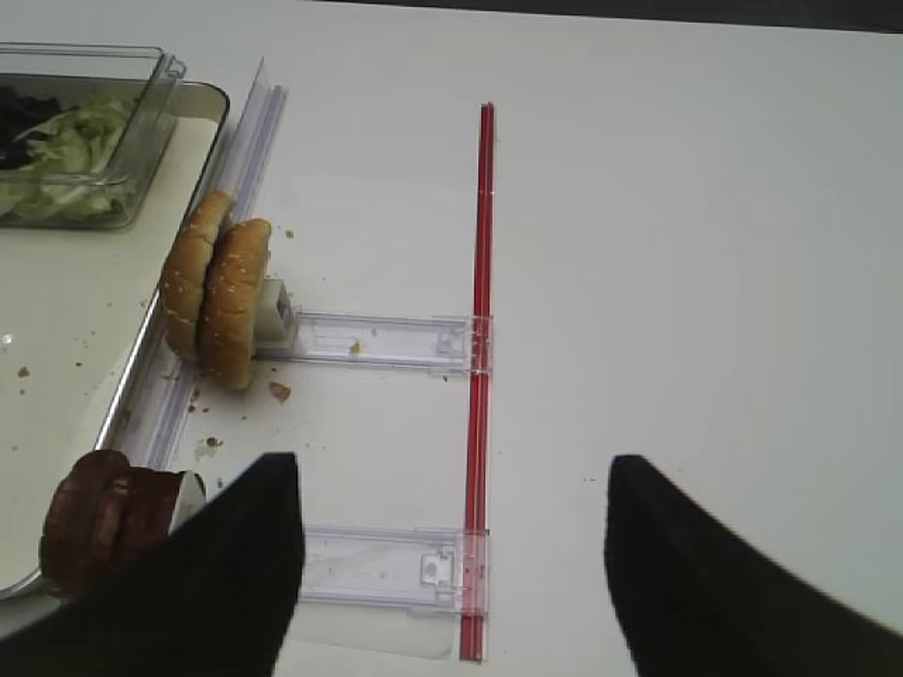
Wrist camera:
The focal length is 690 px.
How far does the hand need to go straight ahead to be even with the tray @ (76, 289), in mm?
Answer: 297 millimetres
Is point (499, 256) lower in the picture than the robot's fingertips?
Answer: no
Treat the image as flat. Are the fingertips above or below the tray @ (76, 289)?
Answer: below
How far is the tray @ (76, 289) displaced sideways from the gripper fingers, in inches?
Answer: left by 9 inches
